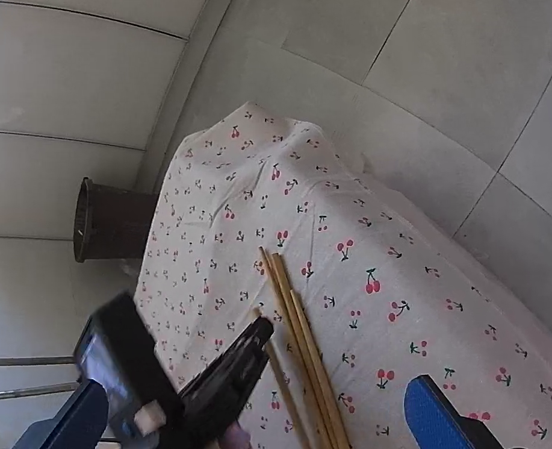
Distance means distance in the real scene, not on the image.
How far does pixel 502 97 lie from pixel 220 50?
0.870 metres

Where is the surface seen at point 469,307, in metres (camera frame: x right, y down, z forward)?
(0.124, 0.049, 0.211)

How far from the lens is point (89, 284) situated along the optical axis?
1109mm

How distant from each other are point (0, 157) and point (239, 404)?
1166mm

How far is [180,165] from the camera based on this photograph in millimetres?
501

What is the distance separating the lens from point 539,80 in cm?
36.9

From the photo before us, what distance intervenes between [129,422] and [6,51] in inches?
42.75

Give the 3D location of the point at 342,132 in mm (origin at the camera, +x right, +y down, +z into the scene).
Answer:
(118, -165, 646)

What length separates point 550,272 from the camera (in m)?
0.348

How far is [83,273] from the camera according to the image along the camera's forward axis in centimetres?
113.1

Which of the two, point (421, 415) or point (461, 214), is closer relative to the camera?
point (421, 415)

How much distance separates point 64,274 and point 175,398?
111.5 centimetres

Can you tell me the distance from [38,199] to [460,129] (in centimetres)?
122.2

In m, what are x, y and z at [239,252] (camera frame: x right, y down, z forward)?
(-0.038, 0.029, 0.380)

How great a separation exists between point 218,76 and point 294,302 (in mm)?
917

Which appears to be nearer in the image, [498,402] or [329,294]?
[498,402]

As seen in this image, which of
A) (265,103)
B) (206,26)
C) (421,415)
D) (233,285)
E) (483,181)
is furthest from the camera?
(206,26)

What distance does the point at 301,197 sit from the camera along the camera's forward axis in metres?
0.321

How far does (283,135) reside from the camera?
448 mm

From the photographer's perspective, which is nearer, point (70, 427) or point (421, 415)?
point (70, 427)

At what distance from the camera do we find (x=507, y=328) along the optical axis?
200 mm

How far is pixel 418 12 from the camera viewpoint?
52.5 centimetres

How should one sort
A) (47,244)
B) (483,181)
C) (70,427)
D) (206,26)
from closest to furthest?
(70,427) < (483,181) < (206,26) < (47,244)
